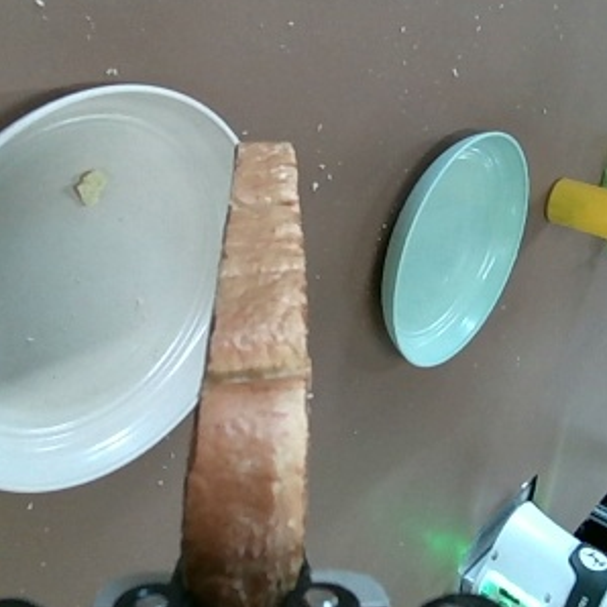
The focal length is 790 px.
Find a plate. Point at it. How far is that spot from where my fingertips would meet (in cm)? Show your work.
Where the fingertips would meet: pixel (248, 539), depth ≈ 16.4 cm
Plate: pixel (47, 296), depth ≈ 36.8 cm
Ahead = object depth − fingertip depth = 36.8 − 16.4 = 20.4 cm
Right of the fingertips ≈ -10.6 cm
Down from the fingertips ≈ -3.6 cm
Total distance = √(ahead² + right² + down²) = √(20.4² + (-10.6)² + (-3.6)²) = 23.3 cm
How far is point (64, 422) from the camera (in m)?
0.395
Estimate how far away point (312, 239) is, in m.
0.523
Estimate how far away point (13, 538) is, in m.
0.405
